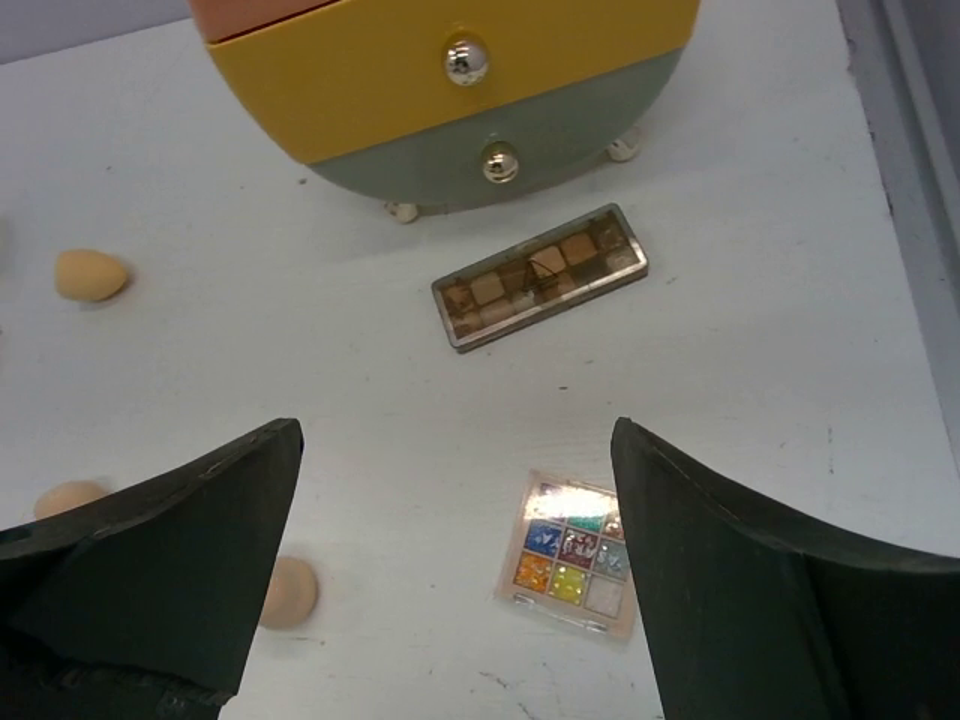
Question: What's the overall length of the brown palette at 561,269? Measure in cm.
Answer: 12.9 cm.

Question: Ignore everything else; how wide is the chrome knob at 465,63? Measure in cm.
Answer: 2.0 cm.

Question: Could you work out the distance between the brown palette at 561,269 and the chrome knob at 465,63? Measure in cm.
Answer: 13.9 cm.

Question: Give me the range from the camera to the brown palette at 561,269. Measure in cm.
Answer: 36.7 cm.

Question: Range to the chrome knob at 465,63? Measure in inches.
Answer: 10.5 in.

